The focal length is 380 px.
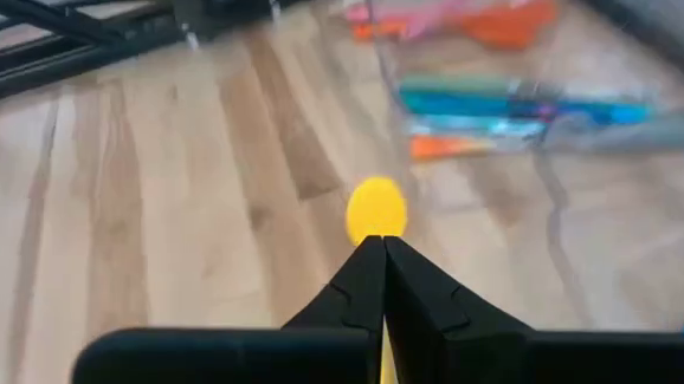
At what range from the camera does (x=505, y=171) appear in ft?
1.022

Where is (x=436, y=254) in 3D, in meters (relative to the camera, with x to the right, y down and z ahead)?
(0.069, 0.046, 0.281)

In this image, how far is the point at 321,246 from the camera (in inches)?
11.65

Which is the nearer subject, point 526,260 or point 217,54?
point 526,260

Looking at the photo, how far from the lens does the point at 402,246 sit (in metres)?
0.097

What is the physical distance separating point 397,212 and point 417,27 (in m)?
0.226

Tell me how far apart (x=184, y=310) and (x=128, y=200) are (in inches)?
4.96

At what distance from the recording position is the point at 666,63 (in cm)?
35.0

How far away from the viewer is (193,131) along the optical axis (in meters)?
0.383

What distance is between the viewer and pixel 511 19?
393 millimetres

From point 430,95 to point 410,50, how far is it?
0.075 m

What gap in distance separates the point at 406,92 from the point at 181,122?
0.748 feet

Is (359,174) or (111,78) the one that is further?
(111,78)

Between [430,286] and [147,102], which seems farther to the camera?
[147,102]

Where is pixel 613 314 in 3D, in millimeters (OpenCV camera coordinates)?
(174, 79, 244)

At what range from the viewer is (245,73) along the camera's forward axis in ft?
1.386

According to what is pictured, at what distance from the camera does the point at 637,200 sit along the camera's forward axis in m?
0.284

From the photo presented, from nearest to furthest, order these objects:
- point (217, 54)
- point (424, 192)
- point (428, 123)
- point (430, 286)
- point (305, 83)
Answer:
1. point (430, 286)
2. point (424, 192)
3. point (428, 123)
4. point (305, 83)
5. point (217, 54)

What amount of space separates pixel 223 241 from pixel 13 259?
0.594 feet

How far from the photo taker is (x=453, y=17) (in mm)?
399

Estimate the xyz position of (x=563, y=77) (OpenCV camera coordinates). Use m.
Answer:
(0.211, -0.109, 0.360)

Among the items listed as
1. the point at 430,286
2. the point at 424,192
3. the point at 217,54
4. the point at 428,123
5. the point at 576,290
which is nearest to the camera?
the point at 430,286

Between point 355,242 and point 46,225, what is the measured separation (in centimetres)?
27.5
